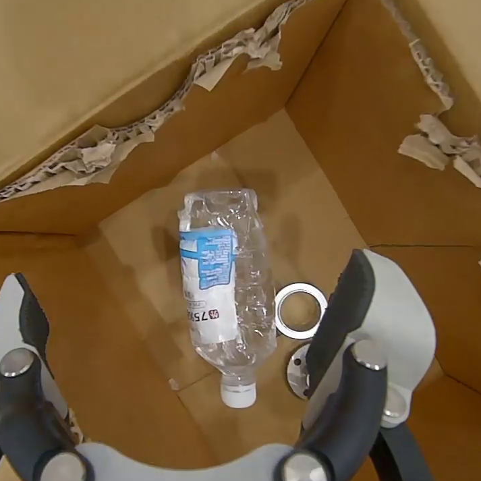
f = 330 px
Q1. Distance from camera: which is greater, the open box or the bottle? Reply in plain English.
A1. Probably the bottle.

